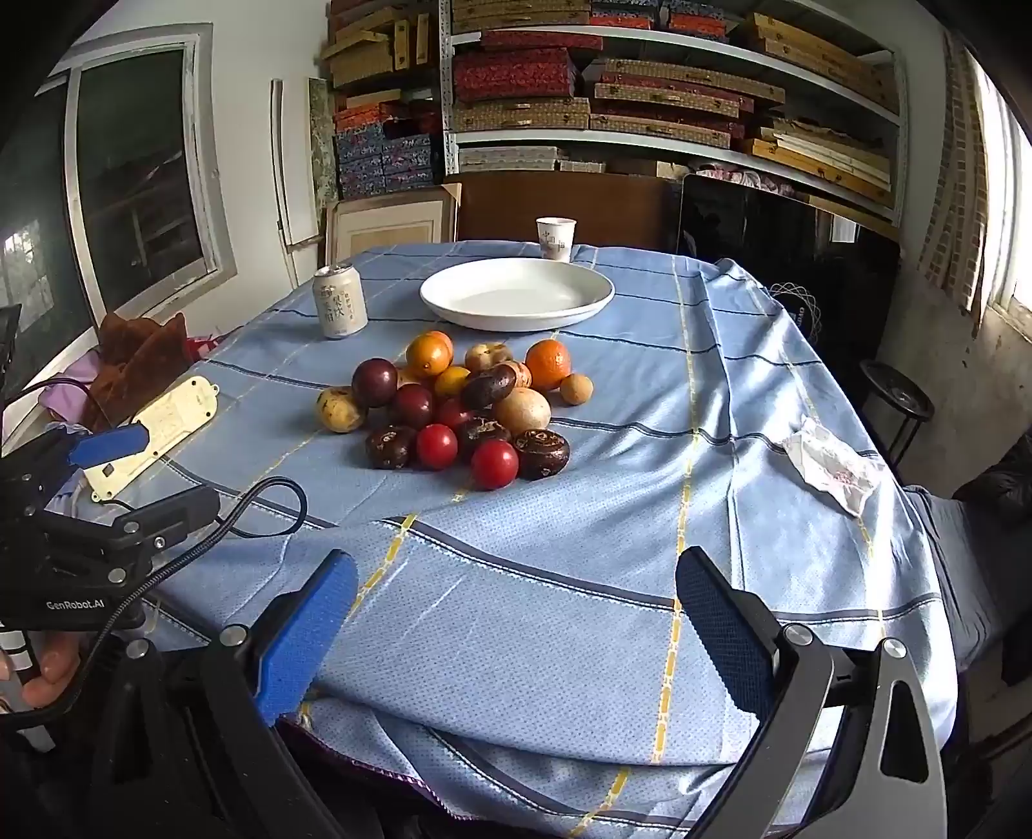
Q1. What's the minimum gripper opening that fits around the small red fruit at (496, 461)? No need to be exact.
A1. 3 centimeters

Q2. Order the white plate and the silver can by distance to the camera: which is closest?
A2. the silver can

